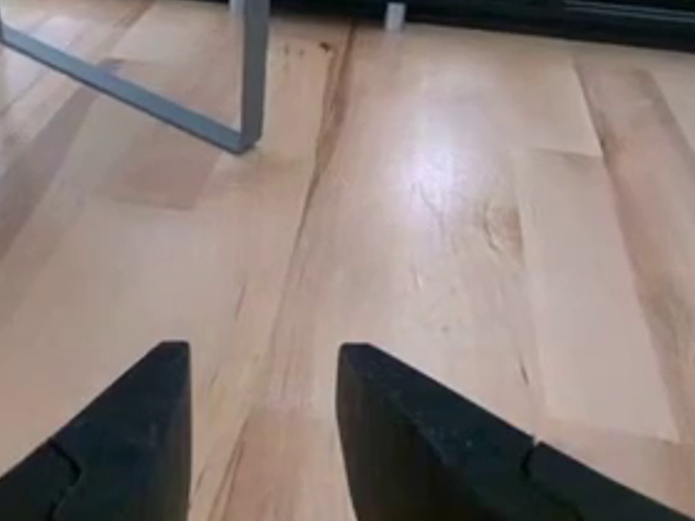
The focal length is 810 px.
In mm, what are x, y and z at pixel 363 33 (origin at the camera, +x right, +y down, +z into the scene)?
(8, -148, 531)

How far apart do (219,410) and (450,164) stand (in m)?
0.198

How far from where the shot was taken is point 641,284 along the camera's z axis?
0.342 meters

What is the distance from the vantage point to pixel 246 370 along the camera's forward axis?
270mm

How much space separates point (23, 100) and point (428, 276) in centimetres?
23.7

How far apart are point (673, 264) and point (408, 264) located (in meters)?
0.110

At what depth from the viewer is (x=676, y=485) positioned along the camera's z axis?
0.260 metres

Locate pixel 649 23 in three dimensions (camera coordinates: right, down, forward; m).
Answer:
(0.189, -0.153, 0.556)

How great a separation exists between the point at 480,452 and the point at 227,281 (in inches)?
9.33

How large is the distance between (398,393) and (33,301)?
22.6 cm

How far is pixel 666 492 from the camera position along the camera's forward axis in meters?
0.257

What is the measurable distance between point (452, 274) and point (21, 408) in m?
0.173

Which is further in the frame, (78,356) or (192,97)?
(192,97)

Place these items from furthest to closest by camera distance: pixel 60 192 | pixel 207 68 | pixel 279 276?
pixel 207 68 → pixel 60 192 → pixel 279 276

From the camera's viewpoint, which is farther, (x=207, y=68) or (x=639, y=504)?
(x=207, y=68)

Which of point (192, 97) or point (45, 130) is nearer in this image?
point (45, 130)

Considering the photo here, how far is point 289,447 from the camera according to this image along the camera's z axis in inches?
9.69

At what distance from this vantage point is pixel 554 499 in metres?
0.068

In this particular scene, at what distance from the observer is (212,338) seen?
28.0 centimetres

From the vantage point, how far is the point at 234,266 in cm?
31.6

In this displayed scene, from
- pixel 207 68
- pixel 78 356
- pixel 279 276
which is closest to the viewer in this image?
pixel 78 356

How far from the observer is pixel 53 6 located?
1.716 ft

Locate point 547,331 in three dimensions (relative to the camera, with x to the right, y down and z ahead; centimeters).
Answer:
(7.0, 2.5, 31.0)
